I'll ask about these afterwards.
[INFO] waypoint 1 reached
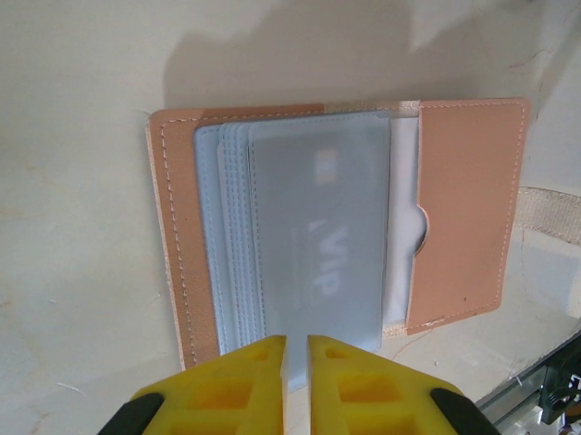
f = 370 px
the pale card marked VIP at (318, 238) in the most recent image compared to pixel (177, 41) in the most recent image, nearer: pixel (177, 41) in the most recent image
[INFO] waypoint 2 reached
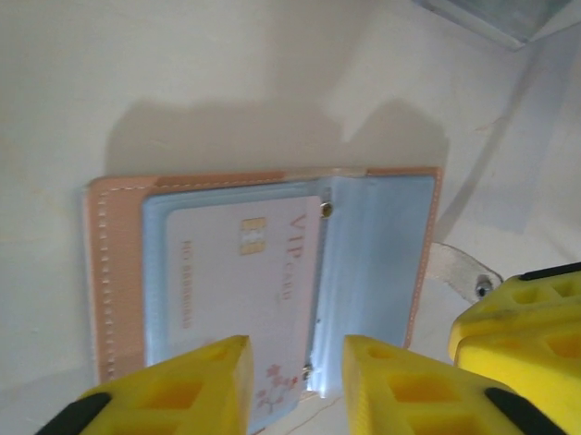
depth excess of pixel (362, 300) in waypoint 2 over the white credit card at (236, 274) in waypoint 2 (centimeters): 4.5
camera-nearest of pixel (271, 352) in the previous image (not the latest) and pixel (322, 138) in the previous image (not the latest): pixel (271, 352) in the previous image (not the latest)
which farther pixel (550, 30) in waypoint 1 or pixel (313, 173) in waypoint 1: pixel (550, 30) in waypoint 1
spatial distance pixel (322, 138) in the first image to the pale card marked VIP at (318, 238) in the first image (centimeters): 3.2
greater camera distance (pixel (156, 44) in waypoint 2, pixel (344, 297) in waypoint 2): pixel (344, 297) in waypoint 2
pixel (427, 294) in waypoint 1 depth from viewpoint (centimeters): 16.3
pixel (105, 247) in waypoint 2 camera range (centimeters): 9.2
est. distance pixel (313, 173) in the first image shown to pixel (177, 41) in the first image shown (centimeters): 5.2
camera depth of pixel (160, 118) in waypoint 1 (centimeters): 9.4
